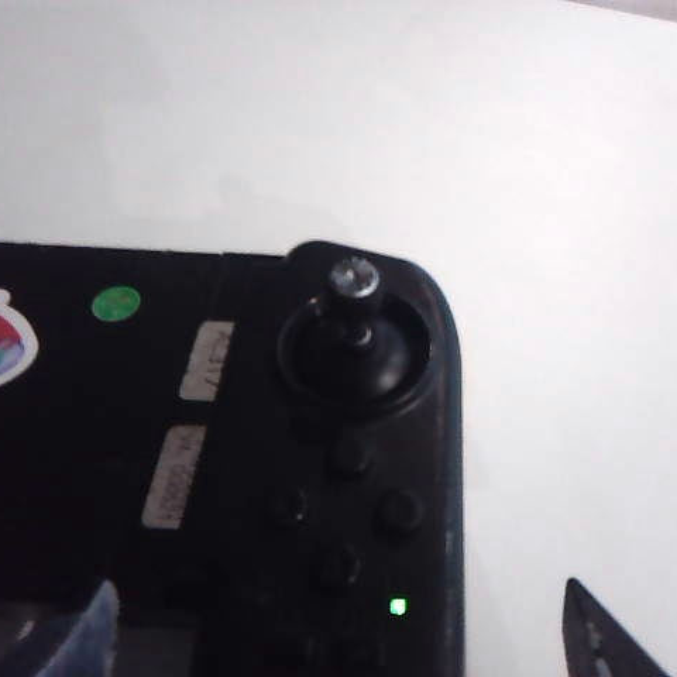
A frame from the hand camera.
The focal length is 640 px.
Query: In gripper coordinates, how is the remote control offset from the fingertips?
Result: Left by 2.2 centimetres, up by 1.1 centimetres and forward by 2.1 centimetres
